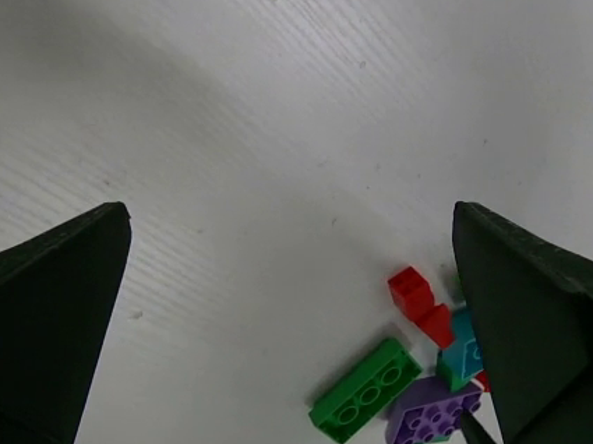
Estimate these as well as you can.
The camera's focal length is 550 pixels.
In the camera image, with column numbers increasing rightward, does the green square brick seen at (380, 377) have a smaller or larger column number than the gripper?
Answer:
larger
Does the small red lego seen at (410, 292) appear somewhere other than right of the photo's centre?
Answer:
no
Taking image rows numbered from the top, is the row of the green square brick seen at (380, 377) minus the row of the small red lego seen at (410, 292) negative or positive?
Answer:
positive
